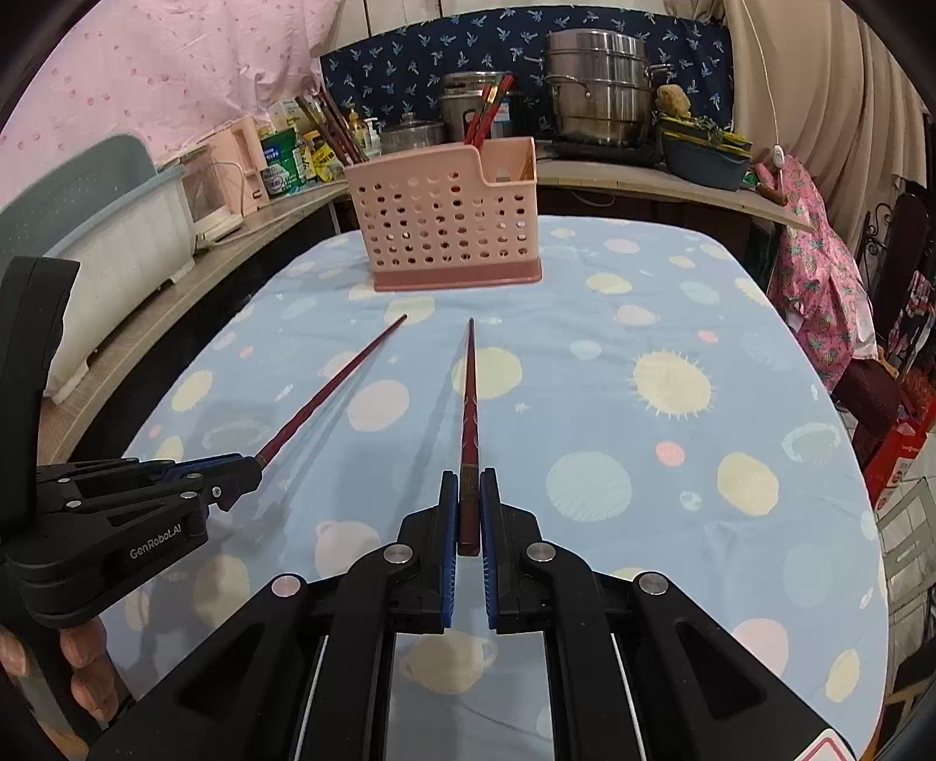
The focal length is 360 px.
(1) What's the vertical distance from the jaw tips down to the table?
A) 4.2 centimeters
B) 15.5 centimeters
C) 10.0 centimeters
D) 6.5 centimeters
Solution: D)
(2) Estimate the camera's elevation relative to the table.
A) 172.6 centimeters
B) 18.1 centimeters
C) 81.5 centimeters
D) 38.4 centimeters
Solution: B)
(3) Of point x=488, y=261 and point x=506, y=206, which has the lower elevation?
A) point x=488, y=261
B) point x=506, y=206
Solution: A)
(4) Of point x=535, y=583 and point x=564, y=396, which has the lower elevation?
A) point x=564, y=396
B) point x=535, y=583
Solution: A)
